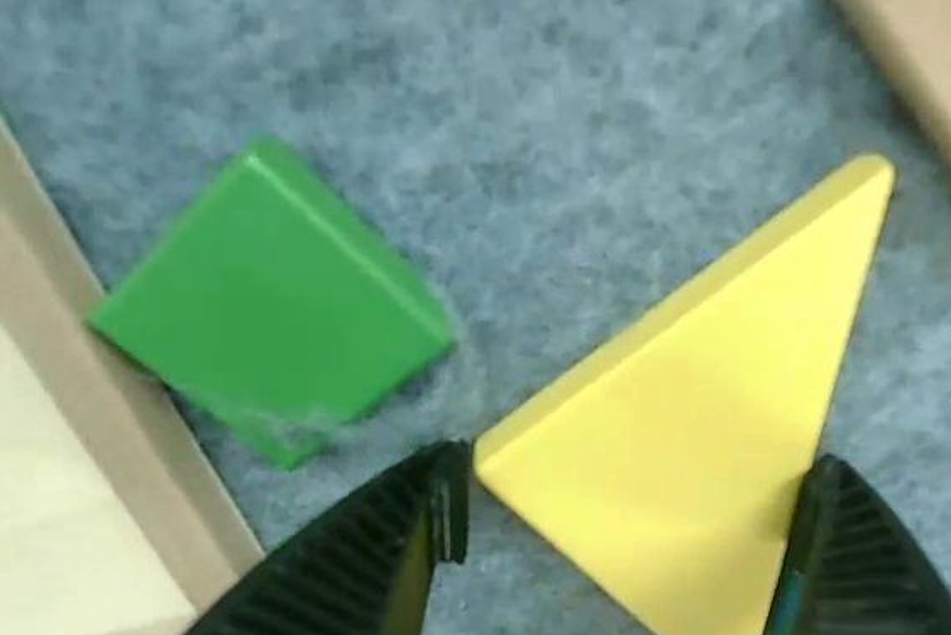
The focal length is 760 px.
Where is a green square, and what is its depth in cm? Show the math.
Location: (269, 303)
Edge pixels: (175, 223), (372, 409)
Size in the image = sqrt((372 - 175)^2 + (409 - 223)^2) = 271 px
True size: about 3.4 cm
Depth = focal length * true size / size in the image = 760 * 3.4 / 271 = 9.5 cm
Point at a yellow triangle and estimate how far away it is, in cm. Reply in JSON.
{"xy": [701, 471], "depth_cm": 10.9}
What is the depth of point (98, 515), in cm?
12.3
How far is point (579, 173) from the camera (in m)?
0.10
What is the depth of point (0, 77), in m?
0.10
